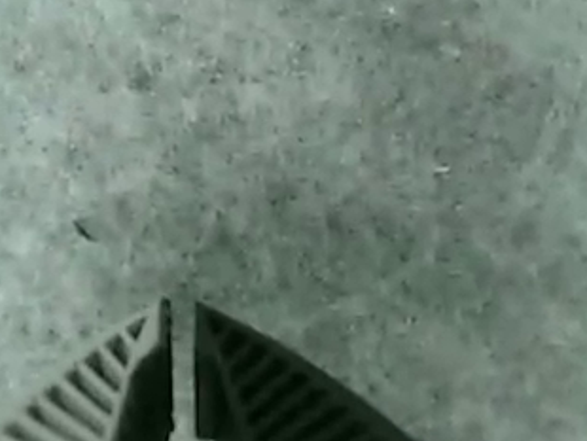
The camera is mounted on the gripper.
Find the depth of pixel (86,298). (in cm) Estimated at 14.4 cm.
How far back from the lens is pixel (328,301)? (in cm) Looks like 15.1 cm.
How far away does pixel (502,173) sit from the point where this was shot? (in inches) That's 6.2 in.
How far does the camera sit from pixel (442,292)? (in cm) About 15.5 cm from the camera.
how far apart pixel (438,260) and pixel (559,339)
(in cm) Looks like 2.7 cm.
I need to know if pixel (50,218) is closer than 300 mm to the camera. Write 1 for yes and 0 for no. 1
